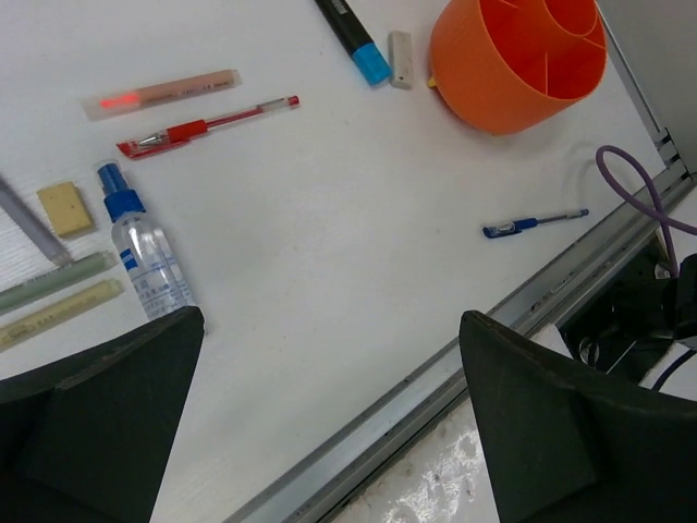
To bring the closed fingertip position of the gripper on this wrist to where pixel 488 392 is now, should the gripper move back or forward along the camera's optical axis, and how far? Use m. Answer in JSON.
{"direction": "back", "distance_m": 0.030}

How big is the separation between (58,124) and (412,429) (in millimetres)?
364

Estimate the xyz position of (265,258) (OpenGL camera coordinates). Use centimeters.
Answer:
(-6.2, 0.7, -33.7)

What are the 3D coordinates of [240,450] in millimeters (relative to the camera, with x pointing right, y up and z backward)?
(-76, -133, -310)

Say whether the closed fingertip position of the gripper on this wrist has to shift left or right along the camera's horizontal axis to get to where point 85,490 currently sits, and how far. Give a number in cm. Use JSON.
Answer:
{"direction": "left", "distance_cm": 4.6}

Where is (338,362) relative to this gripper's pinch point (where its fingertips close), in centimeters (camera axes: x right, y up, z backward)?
(0.1, -6.0, -19.8)

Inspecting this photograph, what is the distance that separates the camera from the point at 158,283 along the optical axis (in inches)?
10.96

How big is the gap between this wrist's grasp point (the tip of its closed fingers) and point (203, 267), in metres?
0.20

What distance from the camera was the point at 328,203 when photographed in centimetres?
36.4

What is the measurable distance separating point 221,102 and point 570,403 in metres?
0.34

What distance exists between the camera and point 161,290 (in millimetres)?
279

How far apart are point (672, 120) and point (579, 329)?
0.39 m

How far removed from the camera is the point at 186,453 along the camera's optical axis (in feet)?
0.97

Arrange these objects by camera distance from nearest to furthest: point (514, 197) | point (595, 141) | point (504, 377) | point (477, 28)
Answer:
point (504, 377) < point (477, 28) < point (514, 197) < point (595, 141)

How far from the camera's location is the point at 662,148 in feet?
1.90

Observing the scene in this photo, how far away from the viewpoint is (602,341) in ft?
1.50

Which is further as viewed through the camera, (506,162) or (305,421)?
(506,162)

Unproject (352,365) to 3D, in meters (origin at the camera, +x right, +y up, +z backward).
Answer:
(0.007, -0.080, -0.352)

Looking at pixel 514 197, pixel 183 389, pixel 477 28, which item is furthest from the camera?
pixel 514 197

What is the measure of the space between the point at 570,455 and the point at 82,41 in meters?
0.39

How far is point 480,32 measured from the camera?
0.34 m

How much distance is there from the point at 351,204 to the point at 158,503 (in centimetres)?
26.7

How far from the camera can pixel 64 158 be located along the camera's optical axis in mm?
293

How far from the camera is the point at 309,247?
1.156 feet

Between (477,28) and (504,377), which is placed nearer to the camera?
(504,377)

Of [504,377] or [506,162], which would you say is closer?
[504,377]

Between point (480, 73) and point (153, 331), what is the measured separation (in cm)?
34.6
